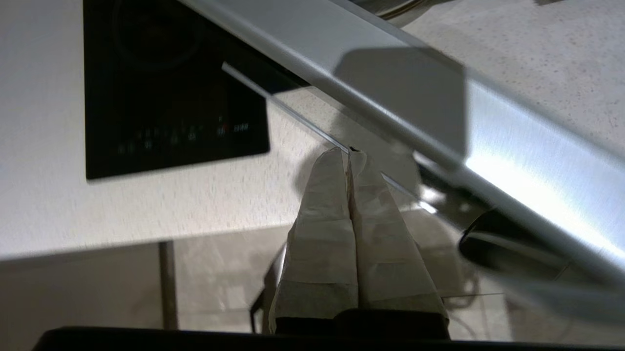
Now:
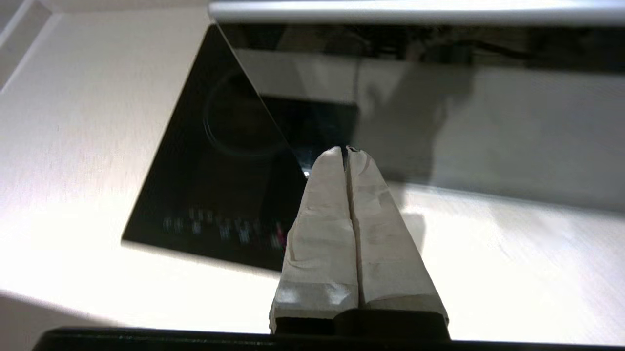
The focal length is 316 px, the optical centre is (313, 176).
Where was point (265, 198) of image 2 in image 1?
[201, 96]
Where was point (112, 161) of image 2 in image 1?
[46, 113]
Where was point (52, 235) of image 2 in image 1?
[23, 198]
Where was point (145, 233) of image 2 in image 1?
[106, 165]
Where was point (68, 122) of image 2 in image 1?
out of view
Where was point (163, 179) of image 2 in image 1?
[102, 113]
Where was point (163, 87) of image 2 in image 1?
[63, 22]
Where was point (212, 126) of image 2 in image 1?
[127, 46]
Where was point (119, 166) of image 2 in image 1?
[56, 116]
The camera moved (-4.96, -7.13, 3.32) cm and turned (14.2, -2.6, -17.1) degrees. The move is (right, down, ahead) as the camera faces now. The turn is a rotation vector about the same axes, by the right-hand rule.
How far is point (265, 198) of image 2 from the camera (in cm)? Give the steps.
Same point in image 1: (201, 96)
Lens distortion: small
Without the rotation = (201, 96) rotated by (-14.2, 2.6, 17.1) degrees = (237, 150)
Disparity in y = 150 - 198 = -48 px
Pixels from centre = 150 - 176 = -26 px
Depth = (focal length * move down - pixels from centre * move ahead) / disparity = (316 * (-7.13) - (-26) * 3.32) / (-48) = (-2253.08 - (-86.32)) / (-48) = -2166.76 / (-48) = 45.1 cm
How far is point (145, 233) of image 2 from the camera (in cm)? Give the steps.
Same point in image 1: (106, 165)
Lens distortion: small
Without the rotation = (106, 165) rotated by (-14.2, 2.6, 17.1) degrees = (127, 185)
Disparity in y = 185 - 233 = -48 px
Pixels from centre = 185 - 176 = 9 px
Depth = (focal length * move down - pixels from centre * move ahead) / disparity = (316 * (-7.13) - 9 * 3.32) / (-48) = (-2253.08 - 29.88) / (-48) = -2282.96 / (-48) = 47.6 cm
